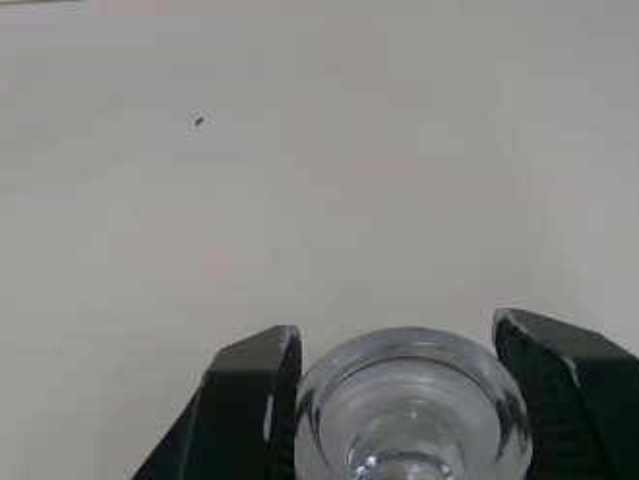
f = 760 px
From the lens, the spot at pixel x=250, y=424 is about 7.0 centimeters away.
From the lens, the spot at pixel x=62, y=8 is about 22.3 centimeters away.
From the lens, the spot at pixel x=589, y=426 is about 6.7 centimeters away.
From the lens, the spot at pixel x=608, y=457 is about 6.4 centimeters away.
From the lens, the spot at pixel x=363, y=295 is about 14.1 centimeters away.
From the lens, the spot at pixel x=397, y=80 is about 19.5 centimeters away.
